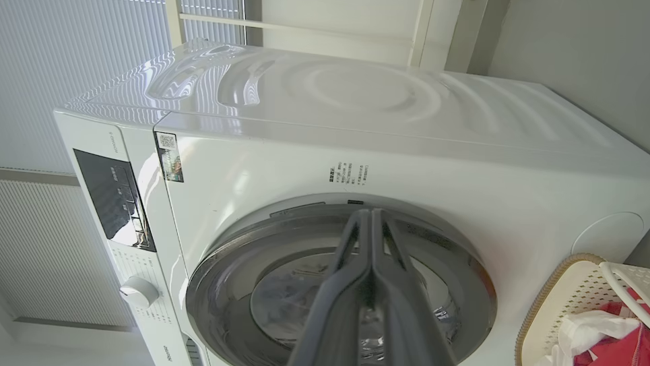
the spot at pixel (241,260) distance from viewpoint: 456 mm
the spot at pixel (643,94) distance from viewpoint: 534 mm
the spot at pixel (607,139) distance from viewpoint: 507 mm
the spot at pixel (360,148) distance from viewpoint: 419 mm
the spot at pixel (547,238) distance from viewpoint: 428 mm
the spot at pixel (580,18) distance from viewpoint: 737 mm
